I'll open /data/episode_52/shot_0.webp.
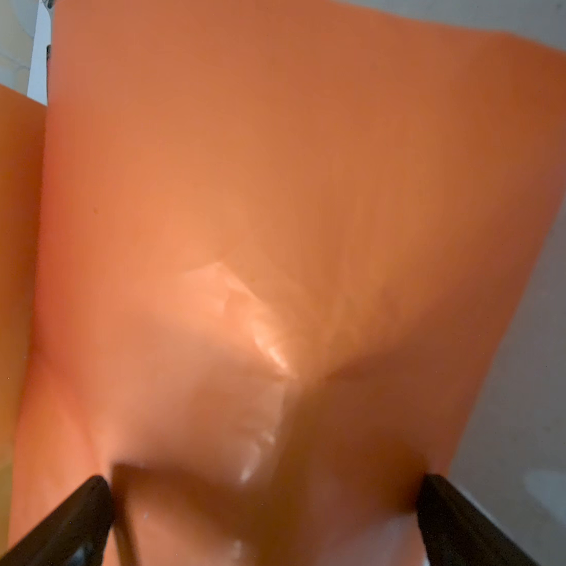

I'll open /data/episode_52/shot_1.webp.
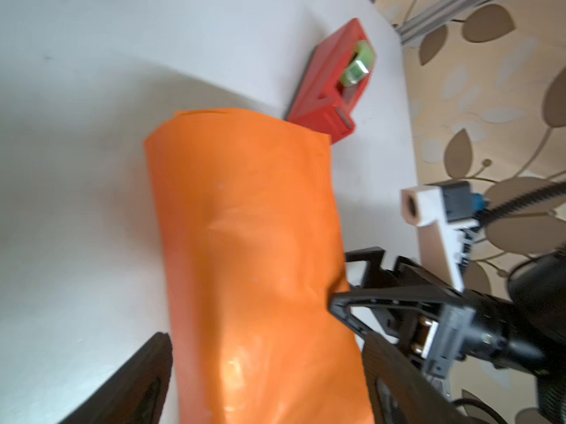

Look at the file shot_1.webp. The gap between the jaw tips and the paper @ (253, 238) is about 6 centimetres.
